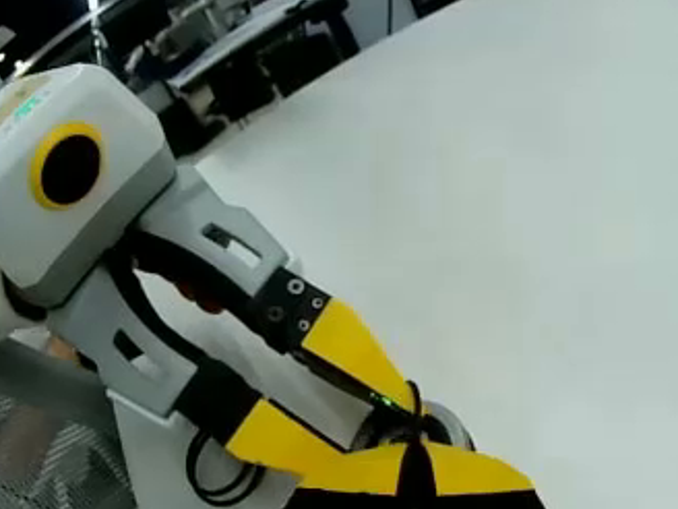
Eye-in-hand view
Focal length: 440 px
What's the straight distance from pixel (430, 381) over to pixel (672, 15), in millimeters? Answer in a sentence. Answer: The distance is about 466 mm.
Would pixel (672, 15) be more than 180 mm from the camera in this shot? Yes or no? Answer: Yes
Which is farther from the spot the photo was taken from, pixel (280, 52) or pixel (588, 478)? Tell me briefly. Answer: Pixel (280, 52), I'd say.
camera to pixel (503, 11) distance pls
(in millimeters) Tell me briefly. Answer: 521 mm from the camera.
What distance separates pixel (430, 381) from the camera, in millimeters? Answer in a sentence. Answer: The camera is 170 mm from pixel (430, 381).
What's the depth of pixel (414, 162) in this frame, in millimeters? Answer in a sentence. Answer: The depth is 302 mm.
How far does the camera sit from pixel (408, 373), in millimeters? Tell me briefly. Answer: Depth: 178 mm.
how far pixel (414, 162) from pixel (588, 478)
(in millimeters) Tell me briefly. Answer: About 238 mm apart.
